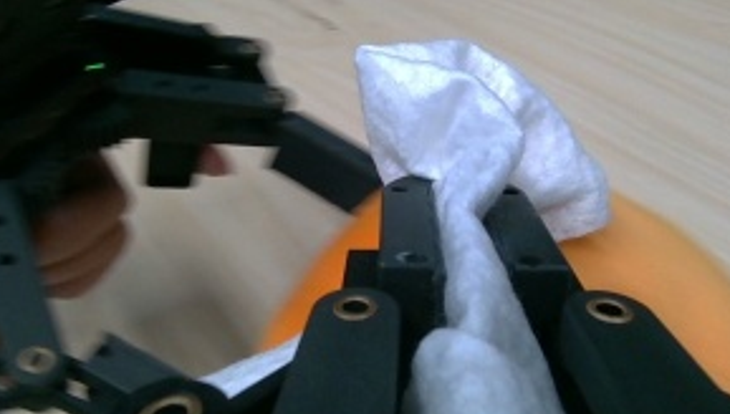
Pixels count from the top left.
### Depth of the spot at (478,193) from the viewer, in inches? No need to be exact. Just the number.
4

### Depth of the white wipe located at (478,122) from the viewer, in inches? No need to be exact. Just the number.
4

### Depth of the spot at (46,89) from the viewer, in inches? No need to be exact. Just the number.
6

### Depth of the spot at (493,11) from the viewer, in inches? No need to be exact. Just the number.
15

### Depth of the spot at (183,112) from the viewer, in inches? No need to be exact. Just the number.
6

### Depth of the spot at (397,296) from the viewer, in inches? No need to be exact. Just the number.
3

